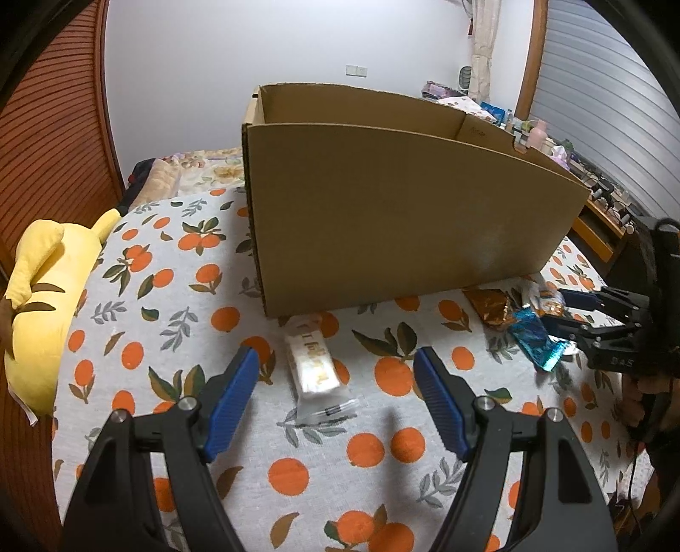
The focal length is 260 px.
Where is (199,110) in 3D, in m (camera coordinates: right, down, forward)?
(-0.999, -1.234, 1.381)

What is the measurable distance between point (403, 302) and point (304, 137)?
14.2 cm

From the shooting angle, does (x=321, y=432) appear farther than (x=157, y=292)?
No

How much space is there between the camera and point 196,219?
9.54 inches

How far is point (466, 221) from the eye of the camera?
0.143 meters

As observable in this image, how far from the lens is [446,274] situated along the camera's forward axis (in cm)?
18.4

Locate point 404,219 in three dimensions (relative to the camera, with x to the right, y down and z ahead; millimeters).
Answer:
(35, -33, 131)

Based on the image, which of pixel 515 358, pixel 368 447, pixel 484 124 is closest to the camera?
pixel 368 447

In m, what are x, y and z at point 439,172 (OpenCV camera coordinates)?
(0.049, -0.053, 0.111)

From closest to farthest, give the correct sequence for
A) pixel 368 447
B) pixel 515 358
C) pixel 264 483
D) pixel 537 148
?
pixel 264 483, pixel 368 447, pixel 515 358, pixel 537 148

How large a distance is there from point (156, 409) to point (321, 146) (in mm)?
165

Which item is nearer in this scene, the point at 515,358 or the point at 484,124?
the point at 515,358

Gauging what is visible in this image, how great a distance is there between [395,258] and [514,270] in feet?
0.513

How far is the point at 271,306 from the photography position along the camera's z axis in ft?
0.526

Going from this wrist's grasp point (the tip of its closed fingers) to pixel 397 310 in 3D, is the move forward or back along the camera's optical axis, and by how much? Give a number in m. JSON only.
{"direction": "forward", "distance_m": 0.056}

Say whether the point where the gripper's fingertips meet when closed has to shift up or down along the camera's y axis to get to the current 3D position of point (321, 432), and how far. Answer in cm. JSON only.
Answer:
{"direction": "down", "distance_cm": 4.6}

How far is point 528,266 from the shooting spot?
0.223 m

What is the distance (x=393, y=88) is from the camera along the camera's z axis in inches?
66.78

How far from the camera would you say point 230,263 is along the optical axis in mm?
202

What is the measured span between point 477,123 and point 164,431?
441 millimetres

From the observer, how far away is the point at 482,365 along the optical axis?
0.160 meters

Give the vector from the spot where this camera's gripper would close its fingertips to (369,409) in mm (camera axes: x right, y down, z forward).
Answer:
(18, 37, 4)

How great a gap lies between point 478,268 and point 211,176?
103.5 centimetres

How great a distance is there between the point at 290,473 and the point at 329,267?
115 mm

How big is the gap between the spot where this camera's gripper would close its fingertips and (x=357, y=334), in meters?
0.042

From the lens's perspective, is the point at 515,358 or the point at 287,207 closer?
the point at 287,207

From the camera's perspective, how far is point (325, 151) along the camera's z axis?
0.305 feet
